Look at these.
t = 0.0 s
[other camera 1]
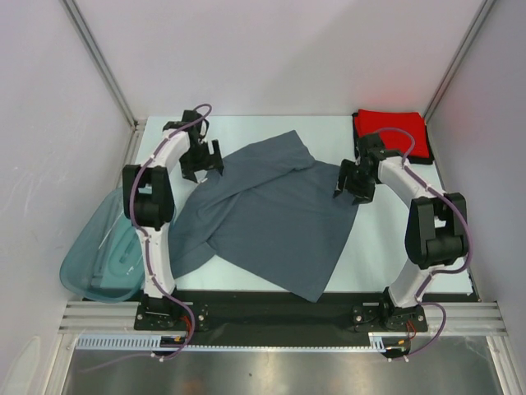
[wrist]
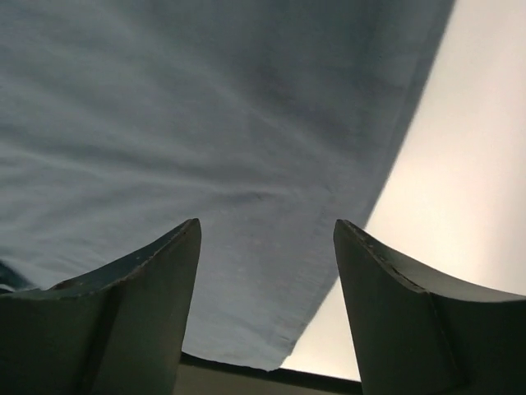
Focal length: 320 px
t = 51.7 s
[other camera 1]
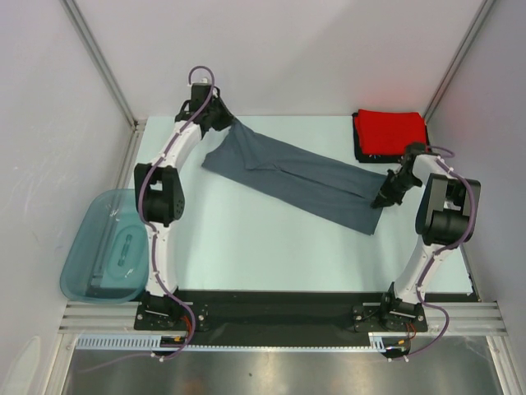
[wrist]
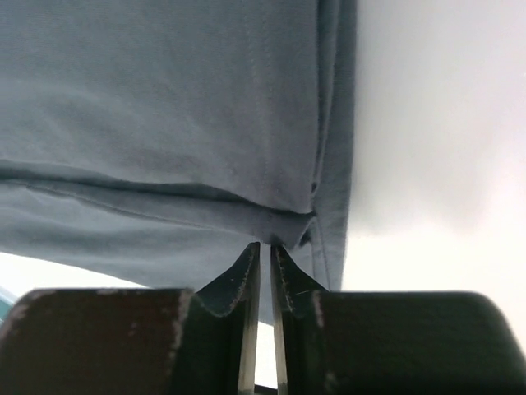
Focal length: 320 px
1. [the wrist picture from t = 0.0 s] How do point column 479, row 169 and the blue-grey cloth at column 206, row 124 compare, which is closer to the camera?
Point column 479, row 169
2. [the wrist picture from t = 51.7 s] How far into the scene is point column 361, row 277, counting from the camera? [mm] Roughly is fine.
193 millimeters
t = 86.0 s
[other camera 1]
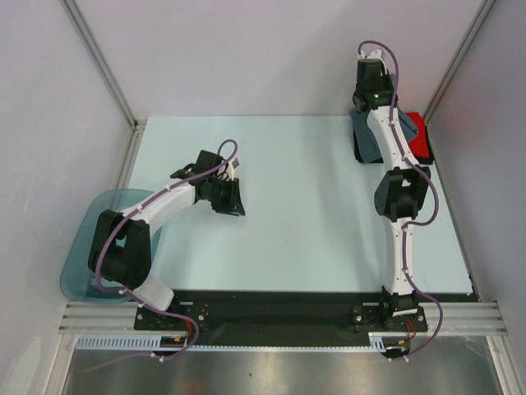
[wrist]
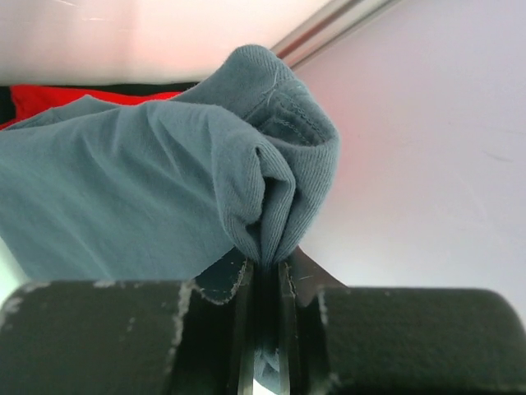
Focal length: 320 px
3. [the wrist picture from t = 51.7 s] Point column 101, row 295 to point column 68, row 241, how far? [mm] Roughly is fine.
255 millimeters
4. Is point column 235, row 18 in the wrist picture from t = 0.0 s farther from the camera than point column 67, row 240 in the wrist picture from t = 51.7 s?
No
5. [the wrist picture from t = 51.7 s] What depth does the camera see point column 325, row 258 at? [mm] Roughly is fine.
165 millimeters
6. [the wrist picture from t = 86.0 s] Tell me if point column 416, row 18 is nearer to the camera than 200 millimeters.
No
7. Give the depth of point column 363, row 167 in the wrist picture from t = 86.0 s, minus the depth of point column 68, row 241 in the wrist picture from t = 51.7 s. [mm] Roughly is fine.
121 millimeters
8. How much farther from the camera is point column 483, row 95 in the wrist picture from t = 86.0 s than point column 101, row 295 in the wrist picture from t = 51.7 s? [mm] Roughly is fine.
240 millimeters
